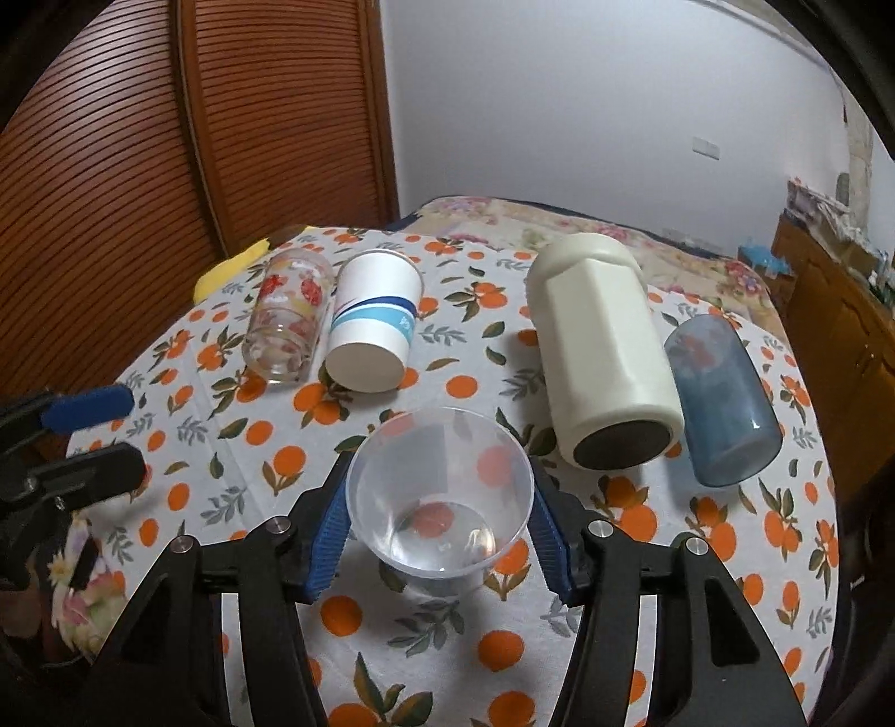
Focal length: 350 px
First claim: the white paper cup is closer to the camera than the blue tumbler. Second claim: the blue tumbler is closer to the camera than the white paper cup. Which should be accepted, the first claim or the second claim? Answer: The second claim
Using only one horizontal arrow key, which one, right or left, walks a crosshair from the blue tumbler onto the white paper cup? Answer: Left
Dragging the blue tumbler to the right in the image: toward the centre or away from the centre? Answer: Away from the centre
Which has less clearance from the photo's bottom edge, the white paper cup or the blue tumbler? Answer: The blue tumbler
